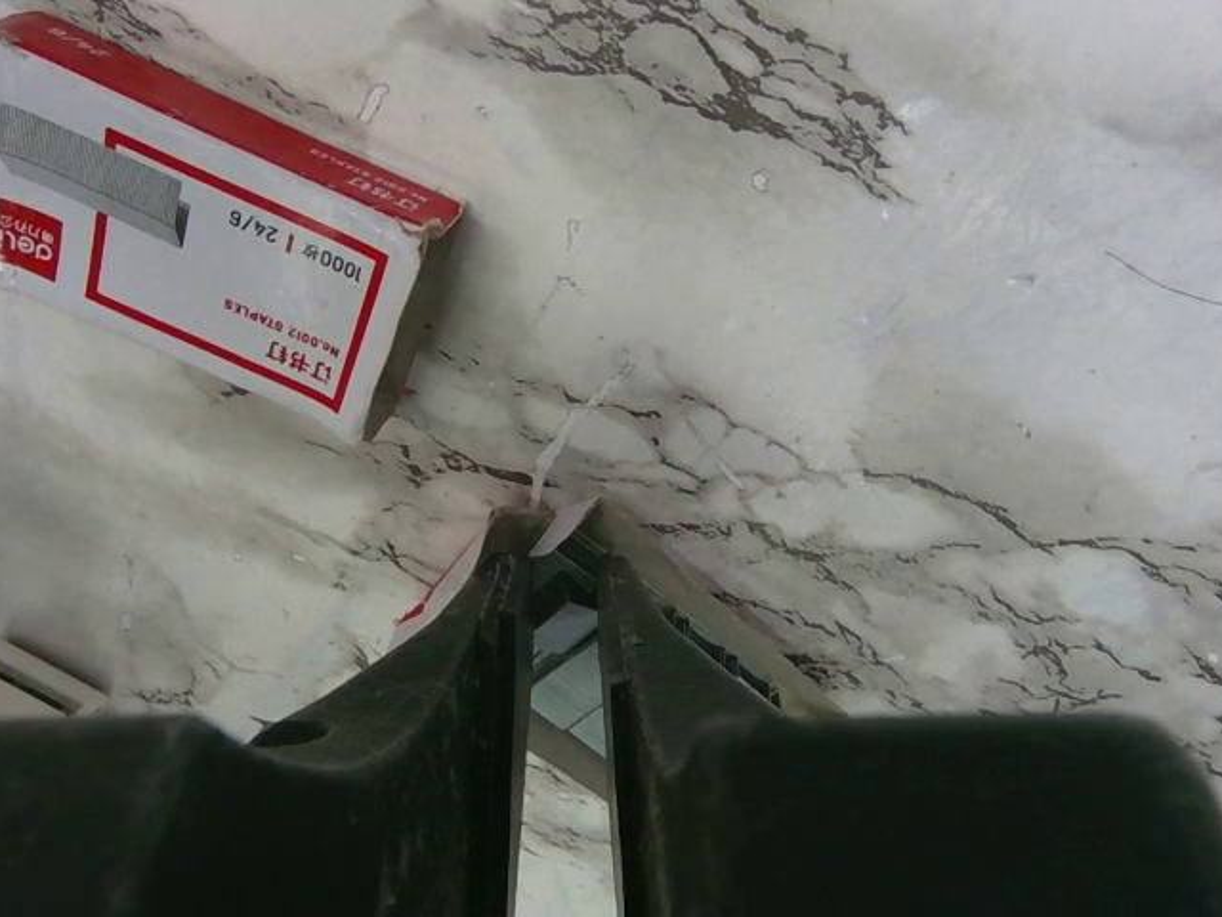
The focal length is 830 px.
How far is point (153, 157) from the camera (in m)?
0.115
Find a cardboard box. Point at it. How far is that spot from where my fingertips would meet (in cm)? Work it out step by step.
Where the fingertips would meet: pixel (563, 569), depth ≈ 14.9 cm
Cardboard box: pixel (151, 209), depth ≈ 11.9 cm
Forward = object depth - fingertip depth = 11.9 - 14.9 = -3.0 cm
Right of the fingertips ≈ -5.8 cm
Down from the fingertips ≈ -5.6 cm
Distance = √(forward² + right² + down²) = √((-3.0)² + (-5.8)² + (-5.6)²) = 8.6 cm
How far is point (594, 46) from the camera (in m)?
0.117
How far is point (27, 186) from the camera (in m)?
0.119
